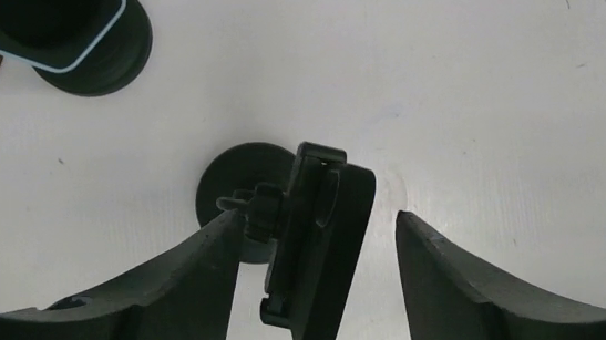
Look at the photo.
Q1. vertically in the picture, does the dark slab at (326,264) go down or up to reach the light-blue-rimmed phone at (49,9)?
A1. up

Q2. is the robot hand on the right or left of the light-blue-rimmed phone at (49,9) in this shot?
A2. right

Q3. So in this shot, is the light-blue-rimmed phone at (49,9) right or left of the dark slab at (326,264)?
A3. left

Q4. Looking at the light-blue-rimmed phone at (49,9), would the dark slab at (326,264) have to come closer to the camera or go farther from it to end up there?
A4. farther

